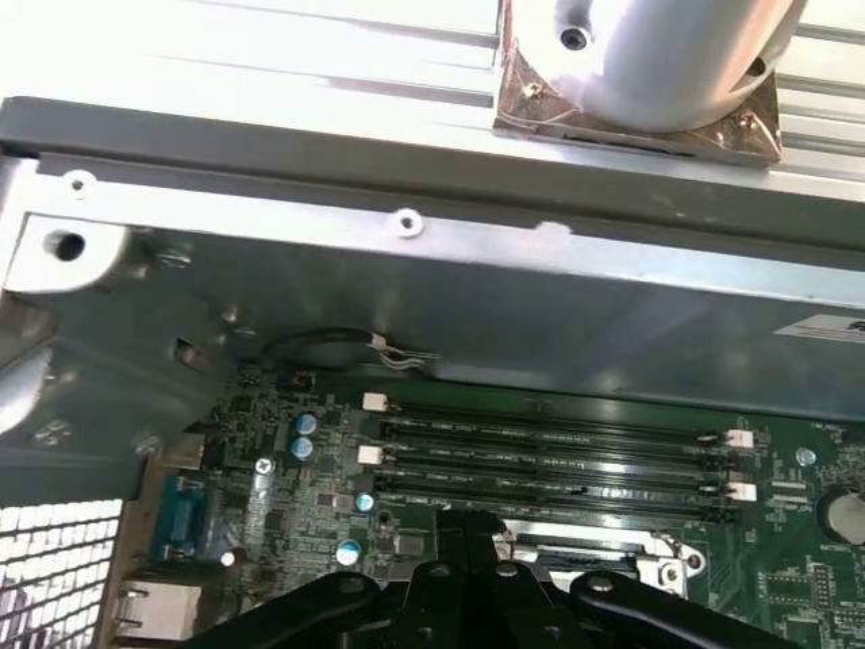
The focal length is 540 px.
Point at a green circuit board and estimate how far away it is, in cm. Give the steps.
Position in the image: (527, 456)
Endpoints: (207, 480), (830, 530)
Size in the image = sqrt((830 - 207)^2 + (530 - 480)^2) = 625 px
Real size: about 25.6 cm
Distance from the camera = focal length * real size / size in the image = 540 * 25.6 / 625 = 22.1 cm
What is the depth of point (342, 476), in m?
0.215
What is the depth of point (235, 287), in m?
0.138
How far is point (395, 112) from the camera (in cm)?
28.6
